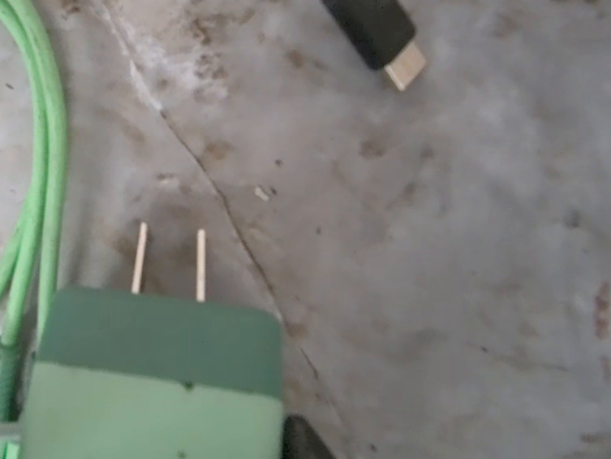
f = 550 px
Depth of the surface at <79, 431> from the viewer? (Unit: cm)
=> 8.3 cm
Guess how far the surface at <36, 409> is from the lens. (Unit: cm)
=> 8.2 cm
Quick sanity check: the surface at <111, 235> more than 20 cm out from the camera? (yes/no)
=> no
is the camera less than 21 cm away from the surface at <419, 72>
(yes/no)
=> yes
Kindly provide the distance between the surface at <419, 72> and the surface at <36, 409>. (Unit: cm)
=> 8.7 cm
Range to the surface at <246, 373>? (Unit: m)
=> 0.091 m
